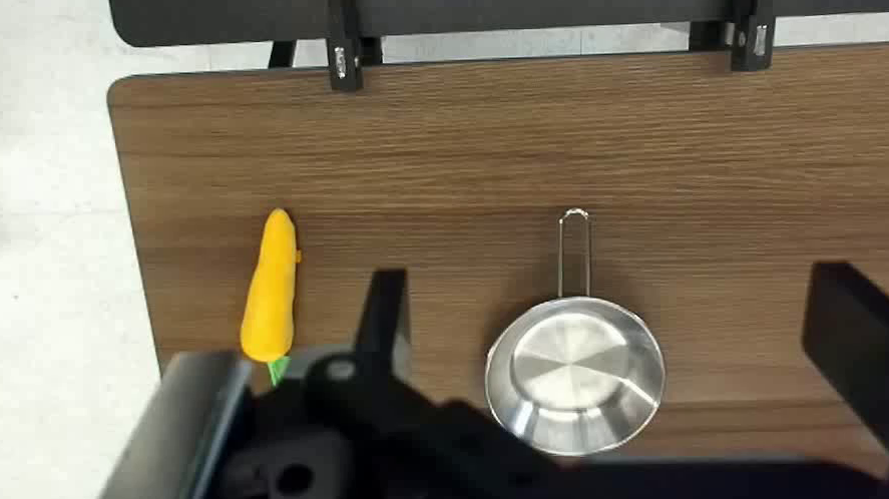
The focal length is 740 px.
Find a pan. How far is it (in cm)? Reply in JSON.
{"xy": [573, 378], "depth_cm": 57.6}
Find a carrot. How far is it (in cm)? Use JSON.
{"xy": [271, 292], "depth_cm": 51.6}
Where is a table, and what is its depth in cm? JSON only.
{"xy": [644, 137], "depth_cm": 52.2}
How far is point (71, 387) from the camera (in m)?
1.41
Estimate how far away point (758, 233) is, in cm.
55.2
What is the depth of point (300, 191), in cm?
54.0
